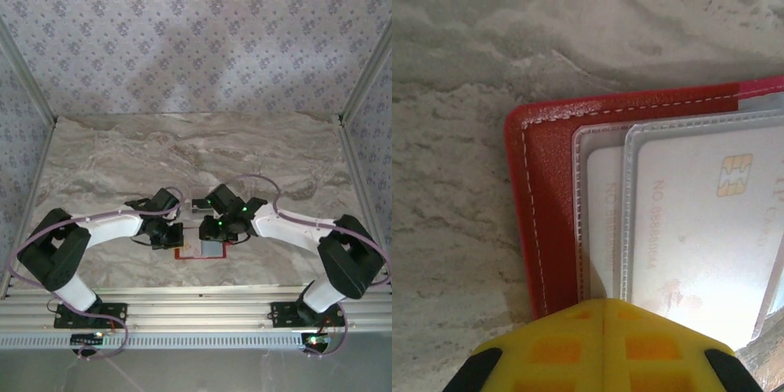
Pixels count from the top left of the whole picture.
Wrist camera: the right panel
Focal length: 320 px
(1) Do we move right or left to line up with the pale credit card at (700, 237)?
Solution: right
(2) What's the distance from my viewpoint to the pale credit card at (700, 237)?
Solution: about 9.5 centimeters
